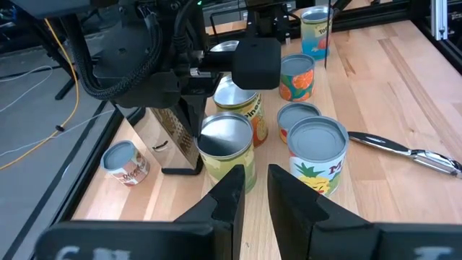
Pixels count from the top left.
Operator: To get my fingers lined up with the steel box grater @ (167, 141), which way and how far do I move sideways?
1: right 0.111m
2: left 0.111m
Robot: 2
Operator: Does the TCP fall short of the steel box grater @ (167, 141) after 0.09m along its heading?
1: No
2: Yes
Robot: 2
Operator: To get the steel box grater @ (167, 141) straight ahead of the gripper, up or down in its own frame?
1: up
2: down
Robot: 2
